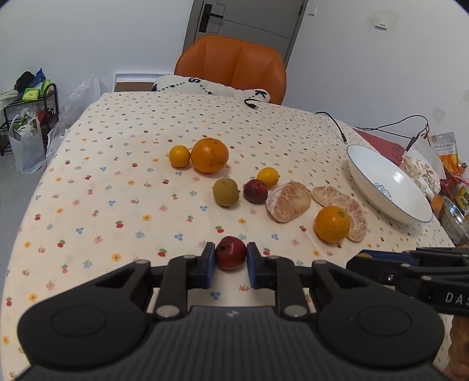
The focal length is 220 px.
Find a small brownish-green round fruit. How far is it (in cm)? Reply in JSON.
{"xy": [225, 188], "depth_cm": 20.7}
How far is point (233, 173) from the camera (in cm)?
26.7
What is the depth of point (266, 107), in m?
0.513
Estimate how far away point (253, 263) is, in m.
0.115
